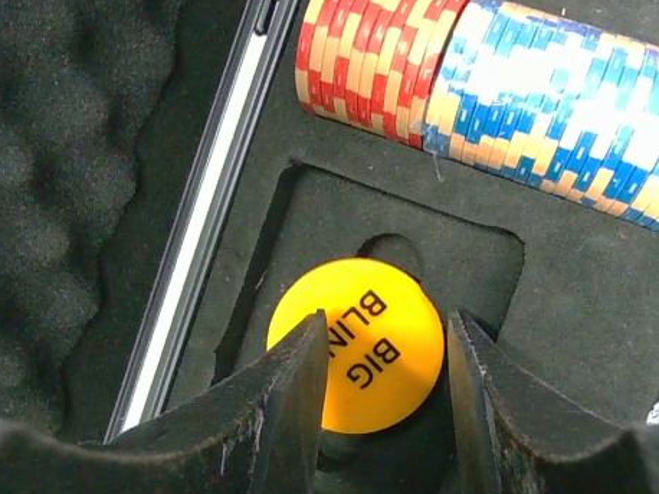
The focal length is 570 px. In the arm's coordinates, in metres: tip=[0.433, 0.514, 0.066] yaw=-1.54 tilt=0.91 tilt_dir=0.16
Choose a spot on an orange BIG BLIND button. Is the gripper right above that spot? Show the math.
Orange BIG BLIND button: pixel (386, 339)
Where the gripper would land: (390, 325)
Offset right in the picture ~ -0.001 m
Offset up in the picture ~ -0.004 m
Picture right, in the arm's axes = (cos(yaw), sin(yaw)) = (cos(-1.54), sin(-1.54)) = (0.031, -1.000)
Picture up, in the arm's axes = (-sin(yaw), cos(yaw)) = (1.000, 0.031)
Move = offset right * picture right + offset up * picture up = -0.001 * (0.031, -1.000) + (-0.004) * (1.000, 0.031) = (-0.004, 0.001) m
Goal = tip + move = (0.433, 0.514) + (-0.004, 0.001) = (0.429, 0.515) m
Length of the move = sqrt((-0.004)**2 + 0.001**2) = 0.004 m
Lined up (within 0.02 m)? 0.004 < 0.02, so yes
